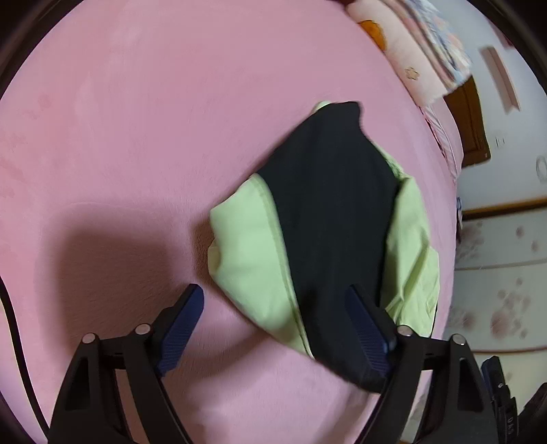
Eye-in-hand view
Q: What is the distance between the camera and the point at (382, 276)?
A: 0.225 m
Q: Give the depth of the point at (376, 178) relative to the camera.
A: 0.234 m
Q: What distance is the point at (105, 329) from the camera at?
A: 0.088 m
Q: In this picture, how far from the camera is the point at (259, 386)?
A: 0.139 m
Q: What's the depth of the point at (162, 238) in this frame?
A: 0.119 m
